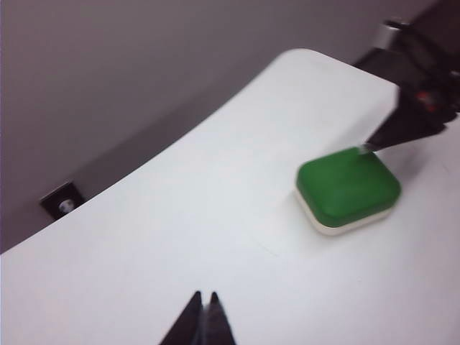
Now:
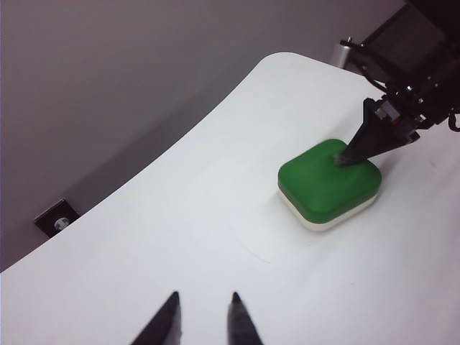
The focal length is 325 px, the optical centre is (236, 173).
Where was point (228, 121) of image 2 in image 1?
[244, 116]
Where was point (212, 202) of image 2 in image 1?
[226, 197]
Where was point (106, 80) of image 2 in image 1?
[121, 65]
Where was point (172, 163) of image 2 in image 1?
[187, 155]
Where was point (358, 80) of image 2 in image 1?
[377, 82]
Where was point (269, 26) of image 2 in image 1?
[287, 22]
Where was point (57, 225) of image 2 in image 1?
[61, 207]
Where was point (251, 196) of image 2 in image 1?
[266, 194]
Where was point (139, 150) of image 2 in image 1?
[147, 138]
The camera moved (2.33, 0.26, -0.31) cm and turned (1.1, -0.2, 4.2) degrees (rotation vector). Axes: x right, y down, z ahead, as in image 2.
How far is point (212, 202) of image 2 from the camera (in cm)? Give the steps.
In image 1: (226, 197)
Lens distortion: small
Without the rotation = (226, 197) rotated by (-1.1, 0.2, -4.2) degrees = (229, 204)
Disparity in x = 229 - 212 = 17 px
Pixels from centre = 229 - 236 = -7 px
Depth = (focal length * move right - pixels from centre * move ahead) / disparity = (325 * 2.33 - (-7) * (-0.31)) / 17 = (757.25 - 2.17) / 17 = 755.08 / 17 = 44.4 cm
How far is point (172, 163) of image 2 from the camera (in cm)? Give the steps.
In image 1: (187, 155)
Lens distortion: small
Without the rotation = (187, 155) rotated by (-1.1, 0.2, -4.2) degrees = (187, 165)
Disparity in x = 187 - 172 = 15 px
Pixels from centre = 187 - 236 = -49 px
Depth = (focal length * move right - pixels from centre * move ahead) / disparity = (325 * 2.33 - (-49) * (-0.31)) / 15 = (757.25 - 15.19) / 15 = 742.06 / 15 = 49.5 cm
